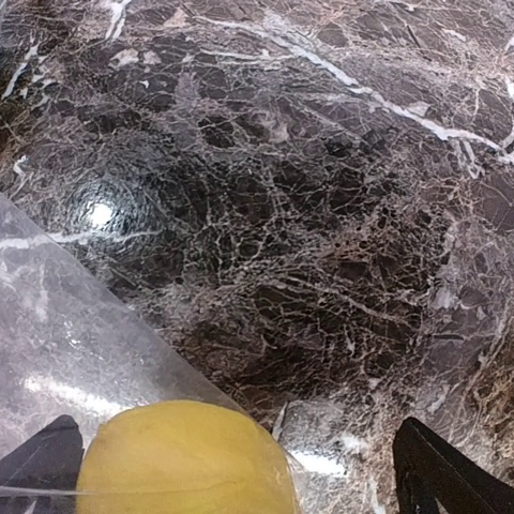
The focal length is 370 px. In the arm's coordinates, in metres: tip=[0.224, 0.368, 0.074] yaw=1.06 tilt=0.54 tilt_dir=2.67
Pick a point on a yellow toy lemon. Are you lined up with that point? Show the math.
Yellow toy lemon: pixel (167, 457)
Going straight down, the gripper lands at: (242, 389)
Offset right in the picture ≈ -0.017 m
Offset up in the picture ≈ 0.001 m
Picture right, in the arm's axes = (cos(yaw), sin(yaw)) = (cos(1.06), sin(1.06)) = (0.489, 0.872)
Picture up, in the arm's axes = (-sin(yaw), cos(yaw)) = (-0.872, 0.489)
Move = offset right · picture right + offset up · picture up = -0.017 · (0.489, 0.872) + 0.001 · (-0.872, 0.489) = (-0.009, -0.014) m
Target = tip + move = (0.224, 0.368) + (-0.009, -0.014) = (0.215, 0.354) m
Length of the move = √((-0.009)² + (-0.014)²) = 0.017 m
Lined up (within 0.02 m)? 0.017 < 0.02, so yes
